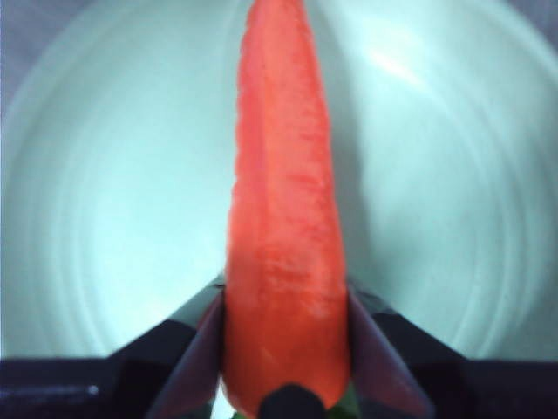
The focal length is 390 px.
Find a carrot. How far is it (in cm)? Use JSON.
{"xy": [283, 218], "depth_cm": 10.5}
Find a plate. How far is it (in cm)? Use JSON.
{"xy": [105, 202], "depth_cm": 15.5}
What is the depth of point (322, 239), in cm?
10.6
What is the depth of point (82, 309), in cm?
14.8
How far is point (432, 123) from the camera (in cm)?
13.7
